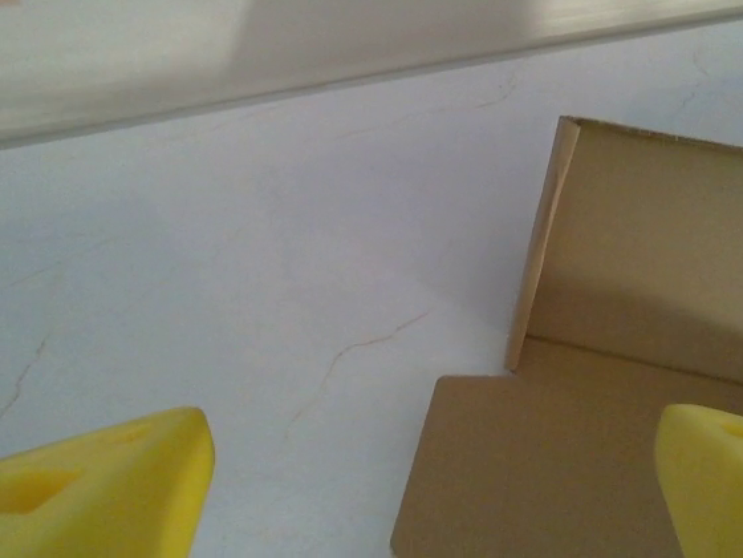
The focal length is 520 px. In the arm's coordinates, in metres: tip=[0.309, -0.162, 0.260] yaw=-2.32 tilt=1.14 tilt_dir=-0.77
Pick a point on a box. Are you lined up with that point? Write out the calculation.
Box: at (664, 278)
Going straight down, the gripper lands: below the image
Offset right in the image ≈ 0.150 m
Offset up in the image ≈ 0.154 m
Image right, in the arm's axes = (cos(yaw), sin(yaw)) = (cos(-2.32), sin(-2.32)) = (-0.681, -0.732)
Image up, in the arm's axes = (-sin(yaw), cos(yaw)) = (0.732, -0.681)
Move = offset right × image right + offset up × image up = 0.150 × (-0.681, -0.732) + 0.154 × (0.732, -0.681) = (0.011, -0.215) m
Target = tip + move = (0.309, -0.162) + (0.011, -0.215) = (0.320, -0.377) m
Distance to move = √(0.011² + (-0.215)²) = 0.215 m
Lined up (within 0.02 m)? 0.215 ≥ 0.02, so no
